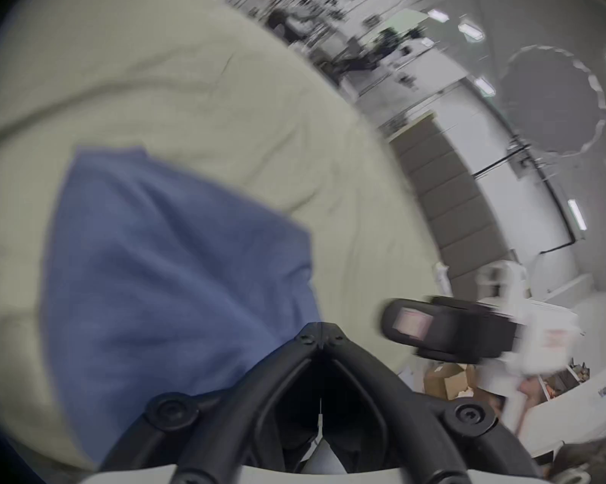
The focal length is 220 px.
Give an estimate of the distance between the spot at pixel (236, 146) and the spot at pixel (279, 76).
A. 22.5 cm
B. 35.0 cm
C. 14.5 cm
B
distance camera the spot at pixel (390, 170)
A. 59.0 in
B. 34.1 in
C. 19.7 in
B
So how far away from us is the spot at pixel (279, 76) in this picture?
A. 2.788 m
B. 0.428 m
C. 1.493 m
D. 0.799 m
B
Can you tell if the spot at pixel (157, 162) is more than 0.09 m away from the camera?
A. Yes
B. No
A
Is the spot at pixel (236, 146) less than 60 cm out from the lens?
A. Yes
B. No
A
